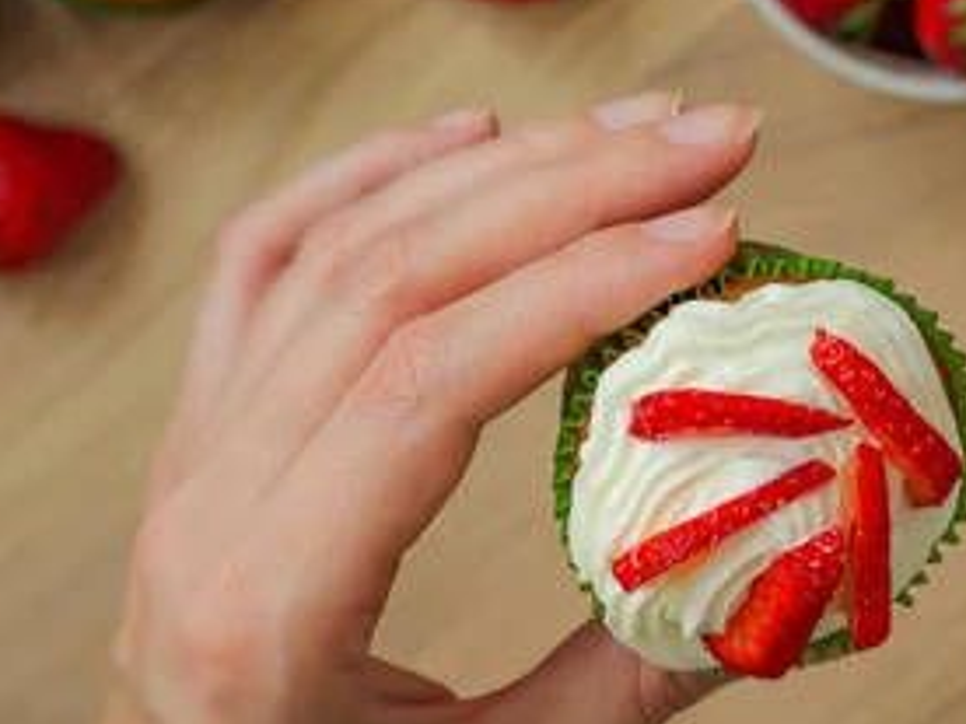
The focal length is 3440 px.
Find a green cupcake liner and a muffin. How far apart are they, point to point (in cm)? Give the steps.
Green cupcake liner: pixel (712, 292), depth ≈ 53.6 cm
Muffin: pixel (764, 466), depth ≈ 50.4 cm
Offset in the image plane ≈ 2.8 cm
Depth offset = 53.6 - 50.4 = 3.2 cm
Distance = √(offset in the image plane² + depth offset²) = √(2.8² + 3.2²) = 4.3 cm
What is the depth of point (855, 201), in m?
0.670
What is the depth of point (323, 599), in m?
0.514
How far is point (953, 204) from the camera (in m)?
0.668
